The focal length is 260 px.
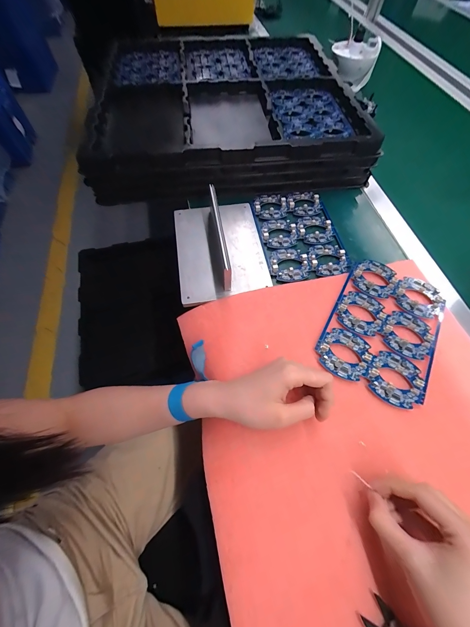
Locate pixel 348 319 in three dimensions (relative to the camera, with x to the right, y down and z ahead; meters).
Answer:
(0.159, 0.009, 0.359)

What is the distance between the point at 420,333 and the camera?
0.351 m

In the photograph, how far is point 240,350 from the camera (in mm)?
340

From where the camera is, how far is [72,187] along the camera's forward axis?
1247 millimetres

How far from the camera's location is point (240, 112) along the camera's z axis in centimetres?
53.8

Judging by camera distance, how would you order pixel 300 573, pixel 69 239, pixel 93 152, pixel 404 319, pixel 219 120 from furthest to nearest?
pixel 69 239 > pixel 219 120 > pixel 93 152 > pixel 404 319 > pixel 300 573

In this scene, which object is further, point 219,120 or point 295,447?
point 219,120

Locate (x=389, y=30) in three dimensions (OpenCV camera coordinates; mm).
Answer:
(617, -1135, 1024)

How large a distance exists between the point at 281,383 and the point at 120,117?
0.603 meters

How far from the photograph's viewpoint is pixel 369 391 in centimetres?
31.5

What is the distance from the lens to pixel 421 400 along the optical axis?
1.014 ft

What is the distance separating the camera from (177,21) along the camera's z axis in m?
0.848

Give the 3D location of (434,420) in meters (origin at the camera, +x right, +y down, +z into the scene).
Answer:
(0.234, 0.125, 0.299)

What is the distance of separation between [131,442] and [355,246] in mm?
519

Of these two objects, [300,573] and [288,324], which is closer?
[300,573]

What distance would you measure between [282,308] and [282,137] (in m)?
0.321

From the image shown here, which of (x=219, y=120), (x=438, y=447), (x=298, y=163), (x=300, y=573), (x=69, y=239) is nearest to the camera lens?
(x=300, y=573)

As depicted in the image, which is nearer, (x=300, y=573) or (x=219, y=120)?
(x=300, y=573)

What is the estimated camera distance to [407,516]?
24.3 centimetres

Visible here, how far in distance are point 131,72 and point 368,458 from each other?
89.1cm

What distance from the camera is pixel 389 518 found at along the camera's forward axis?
0.227 meters

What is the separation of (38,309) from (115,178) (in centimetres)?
119.6

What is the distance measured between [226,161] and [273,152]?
8.3 centimetres
